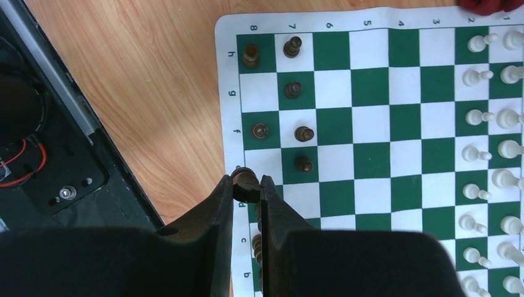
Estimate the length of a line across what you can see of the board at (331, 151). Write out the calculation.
Physical size: about 28.7 cm
Opposite edges: (224, 151), (496, 151)
Size in pixels = 496 - 224 = 272 px
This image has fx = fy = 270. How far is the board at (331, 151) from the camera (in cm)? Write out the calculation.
Depth = focal length * physical size / size in pixels = 270 * 28.7 / 272 = 28.5 cm
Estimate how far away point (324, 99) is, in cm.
26.5
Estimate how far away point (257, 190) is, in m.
0.144
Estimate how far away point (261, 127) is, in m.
0.256
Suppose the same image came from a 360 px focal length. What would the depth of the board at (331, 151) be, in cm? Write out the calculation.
Depth = focal length * physical size / size in pixels = 360 * 28.7 / 272 = 38.0 cm
